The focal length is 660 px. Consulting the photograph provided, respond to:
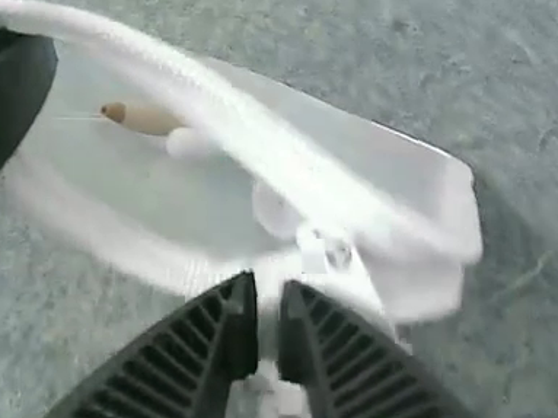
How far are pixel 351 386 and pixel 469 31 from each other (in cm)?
29.2

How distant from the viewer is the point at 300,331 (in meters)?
0.118

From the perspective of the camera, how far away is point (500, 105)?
328 mm

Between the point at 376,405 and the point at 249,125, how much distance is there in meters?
0.071

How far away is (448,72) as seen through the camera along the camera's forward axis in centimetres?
34.0

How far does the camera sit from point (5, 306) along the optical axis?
1.052 feet

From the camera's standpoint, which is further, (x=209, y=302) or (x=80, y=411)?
(x=209, y=302)

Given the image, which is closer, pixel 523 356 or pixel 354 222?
pixel 354 222

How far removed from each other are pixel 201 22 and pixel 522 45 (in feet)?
0.584

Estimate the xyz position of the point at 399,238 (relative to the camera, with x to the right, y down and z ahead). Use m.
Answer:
(0.028, 0.007, 0.150)

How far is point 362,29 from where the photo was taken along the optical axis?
35.9 centimetres

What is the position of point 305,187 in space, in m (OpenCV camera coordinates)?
(0.006, -0.005, 0.148)

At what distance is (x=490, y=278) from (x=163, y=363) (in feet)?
0.706

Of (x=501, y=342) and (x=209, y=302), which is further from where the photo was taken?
(x=501, y=342)

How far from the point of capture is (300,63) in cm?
35.5

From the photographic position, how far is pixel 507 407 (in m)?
0.270

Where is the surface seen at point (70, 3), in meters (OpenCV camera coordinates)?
(-0.124, -0.122, 0.394)

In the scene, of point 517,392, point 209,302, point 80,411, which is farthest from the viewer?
point 517,392

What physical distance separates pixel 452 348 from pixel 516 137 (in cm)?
11.1

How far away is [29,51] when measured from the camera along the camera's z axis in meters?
0.154

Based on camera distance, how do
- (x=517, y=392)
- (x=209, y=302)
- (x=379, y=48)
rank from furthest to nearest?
(x=379, y=48), (x=517, y=392), (x=209, y=302)

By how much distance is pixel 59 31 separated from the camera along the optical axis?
0.148 m

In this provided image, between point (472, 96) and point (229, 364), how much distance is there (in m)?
0.251
